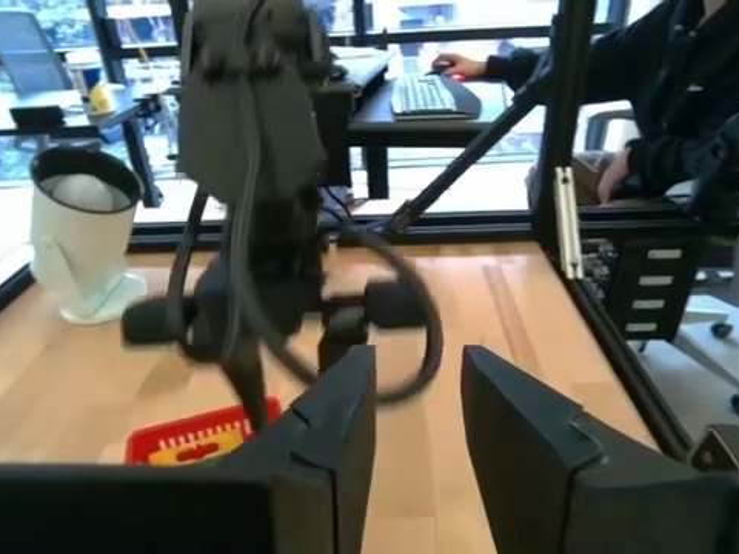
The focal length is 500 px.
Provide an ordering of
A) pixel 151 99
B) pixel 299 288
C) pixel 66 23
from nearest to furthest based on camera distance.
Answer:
pixel 299 288, pixel 151 99, pixel 66 23

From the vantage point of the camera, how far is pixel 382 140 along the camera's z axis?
106.2cm

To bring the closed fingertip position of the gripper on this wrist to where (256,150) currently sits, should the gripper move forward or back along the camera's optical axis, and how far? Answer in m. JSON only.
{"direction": "forward", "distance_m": 0.116}

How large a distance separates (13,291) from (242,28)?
606mm

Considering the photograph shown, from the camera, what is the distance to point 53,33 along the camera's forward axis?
2962 millimetres

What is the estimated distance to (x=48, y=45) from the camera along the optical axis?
269.3cm

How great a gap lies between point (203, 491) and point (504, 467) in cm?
5.8

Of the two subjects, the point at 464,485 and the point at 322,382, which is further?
the point at 464,485

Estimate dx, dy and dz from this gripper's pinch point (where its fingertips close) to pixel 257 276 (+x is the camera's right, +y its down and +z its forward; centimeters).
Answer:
(-6.8, -2.0, 14.9)

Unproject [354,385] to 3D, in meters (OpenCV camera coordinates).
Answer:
(-0.002, 0.018, 0.083)

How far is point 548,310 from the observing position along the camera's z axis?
0.59m

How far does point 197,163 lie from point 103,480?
0.719 ft

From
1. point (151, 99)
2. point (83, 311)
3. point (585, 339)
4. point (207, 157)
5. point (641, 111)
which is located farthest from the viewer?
point (151, 99)

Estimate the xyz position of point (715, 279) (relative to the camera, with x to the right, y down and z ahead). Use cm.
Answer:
(92.5, 0.7, 131.9)

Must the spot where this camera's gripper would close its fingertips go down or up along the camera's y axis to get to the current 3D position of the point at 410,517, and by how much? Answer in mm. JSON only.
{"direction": "down", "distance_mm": 160}

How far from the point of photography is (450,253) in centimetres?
72.6

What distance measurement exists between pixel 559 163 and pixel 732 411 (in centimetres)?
125.7

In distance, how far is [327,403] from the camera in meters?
0.08

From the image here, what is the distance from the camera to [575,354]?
1.713ft

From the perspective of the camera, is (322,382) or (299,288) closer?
(322,382)

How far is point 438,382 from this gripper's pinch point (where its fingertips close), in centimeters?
39.7

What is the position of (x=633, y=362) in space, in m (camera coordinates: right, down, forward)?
(0.267, 0.087, 0.499)

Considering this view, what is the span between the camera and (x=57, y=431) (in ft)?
1.50

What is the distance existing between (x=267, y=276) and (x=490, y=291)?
0.43m

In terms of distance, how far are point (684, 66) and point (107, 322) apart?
123.0cm

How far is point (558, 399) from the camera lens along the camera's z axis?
0.08 metres

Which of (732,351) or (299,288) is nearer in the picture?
(299,288)
